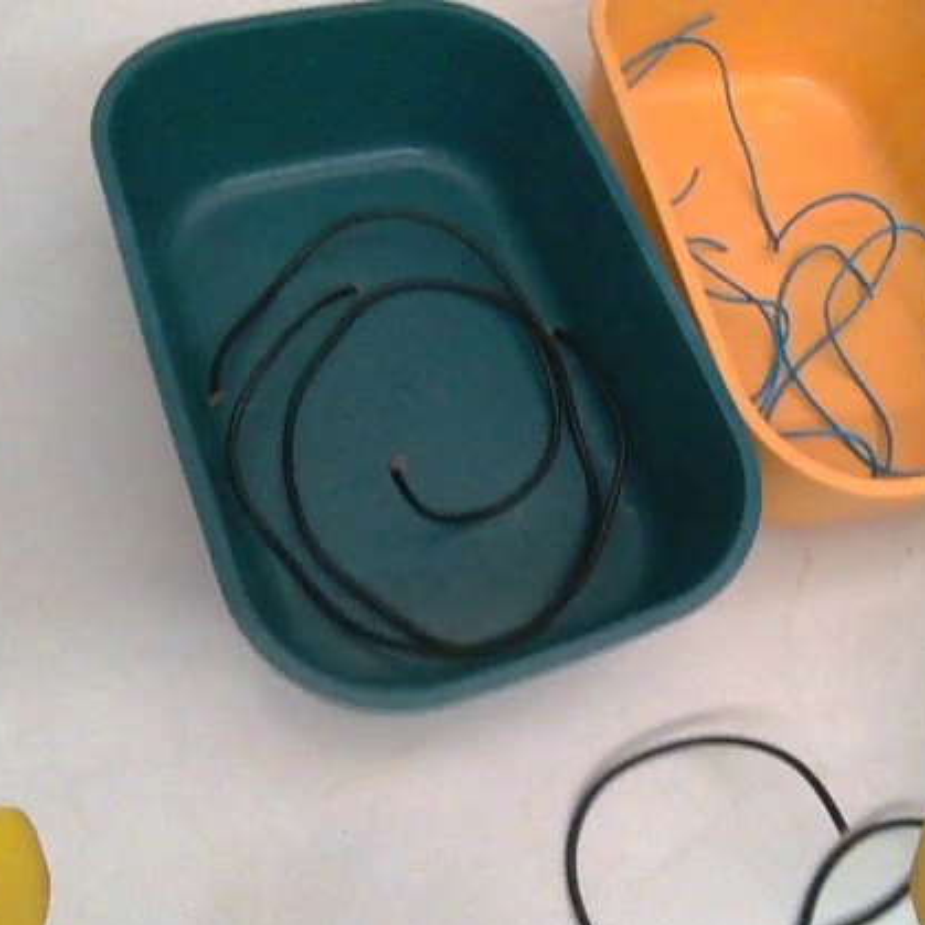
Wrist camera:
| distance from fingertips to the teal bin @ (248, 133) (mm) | 312 |
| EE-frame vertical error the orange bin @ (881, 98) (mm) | 79 up |
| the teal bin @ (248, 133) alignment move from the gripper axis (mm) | 86 left / 65 up |
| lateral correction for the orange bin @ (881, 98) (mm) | 186 right |
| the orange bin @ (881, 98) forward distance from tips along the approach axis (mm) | 369 |
